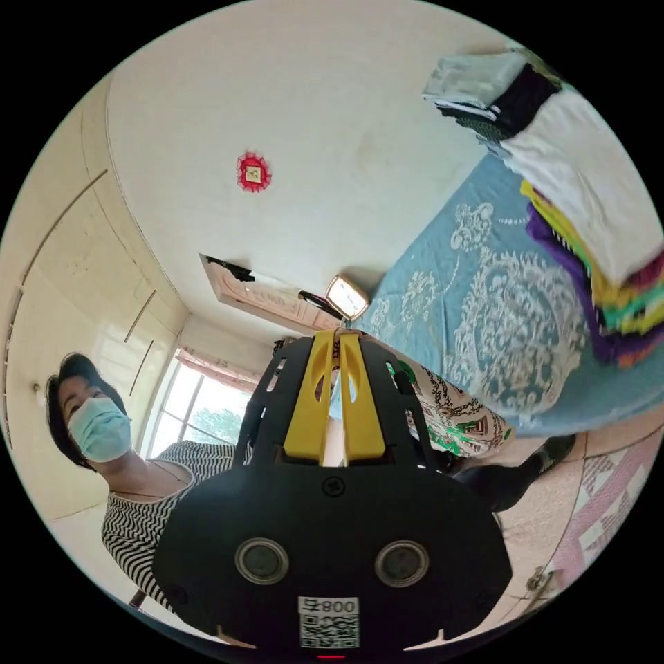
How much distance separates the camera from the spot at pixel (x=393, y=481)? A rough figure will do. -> 0.05 m
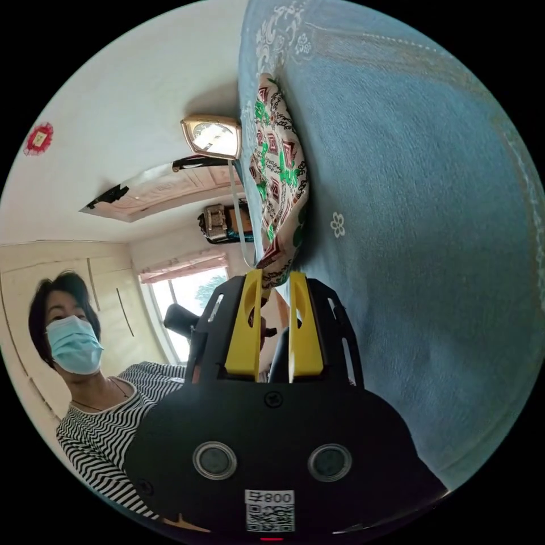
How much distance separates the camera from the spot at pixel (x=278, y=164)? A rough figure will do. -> 0.27 m
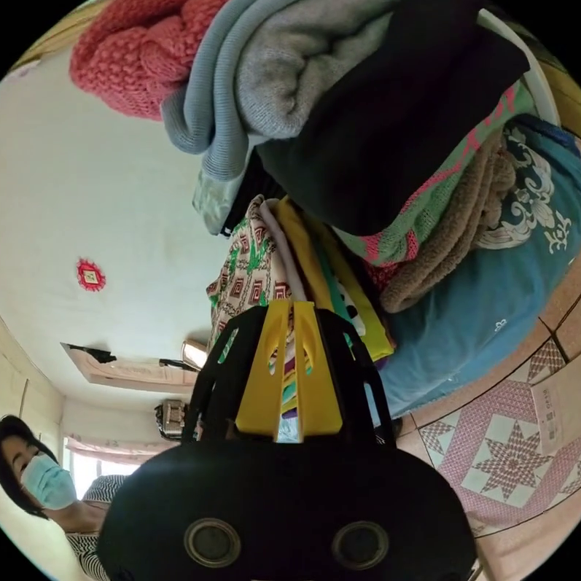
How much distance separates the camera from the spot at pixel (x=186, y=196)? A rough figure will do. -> 1.05 m
